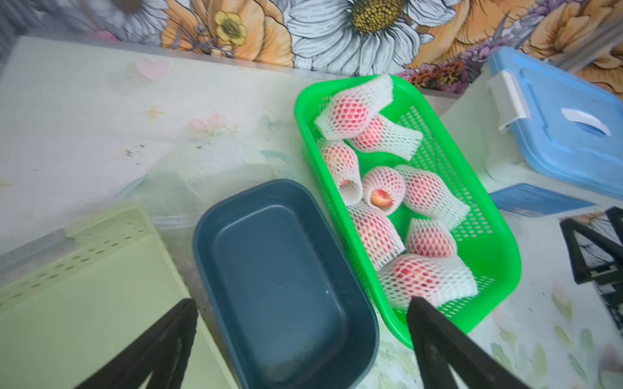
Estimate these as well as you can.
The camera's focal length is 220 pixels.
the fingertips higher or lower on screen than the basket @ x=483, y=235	lower
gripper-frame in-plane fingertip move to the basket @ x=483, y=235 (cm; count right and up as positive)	[29, -14]
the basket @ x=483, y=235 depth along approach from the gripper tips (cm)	22
